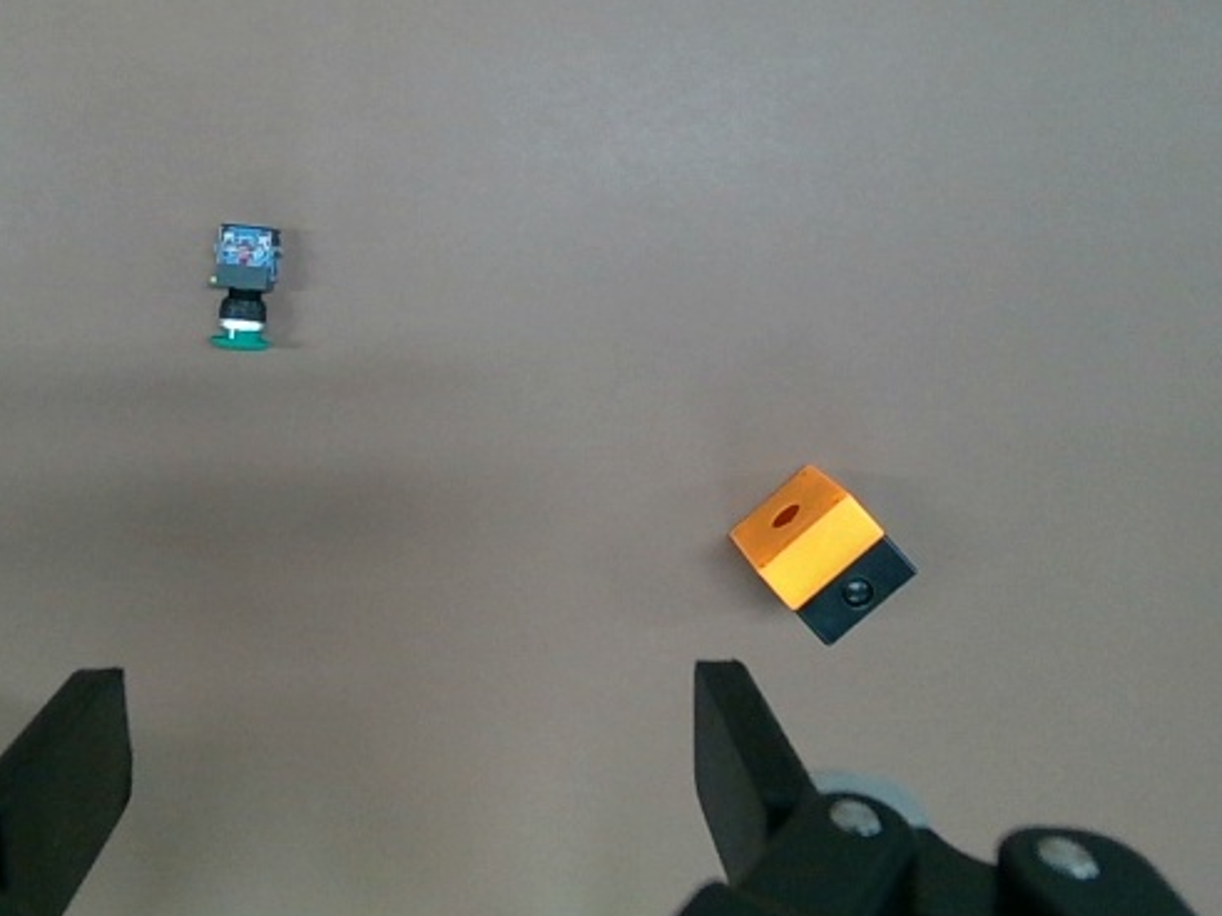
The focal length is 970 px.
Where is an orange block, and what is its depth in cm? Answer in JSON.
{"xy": [810, 531], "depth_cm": 56.9}
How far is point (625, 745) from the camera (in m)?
0.66
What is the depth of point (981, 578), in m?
0.64
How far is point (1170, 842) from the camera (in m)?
0.66
